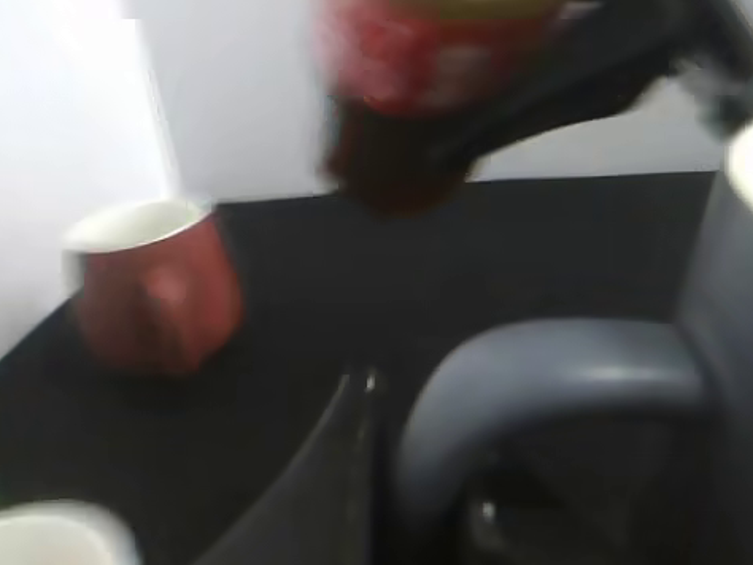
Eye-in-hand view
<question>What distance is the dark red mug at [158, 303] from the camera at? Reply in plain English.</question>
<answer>The range from the camera to the dark red mug at [158, 303] is 41 cm.</answer>
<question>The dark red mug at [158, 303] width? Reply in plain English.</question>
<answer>Measured across, the dark red mug at [158, 303] comes to 9 cm.</answer>
